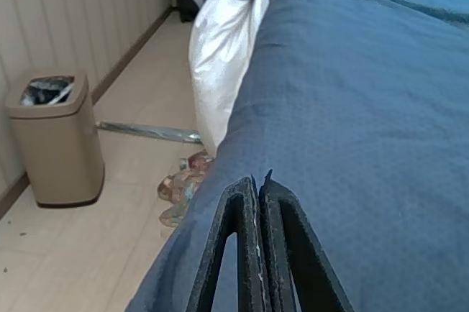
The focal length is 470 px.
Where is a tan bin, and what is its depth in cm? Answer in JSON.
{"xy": [53, 127], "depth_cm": 94.5}
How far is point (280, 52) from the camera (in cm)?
49.6
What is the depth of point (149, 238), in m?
0.97
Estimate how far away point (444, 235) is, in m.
0.32
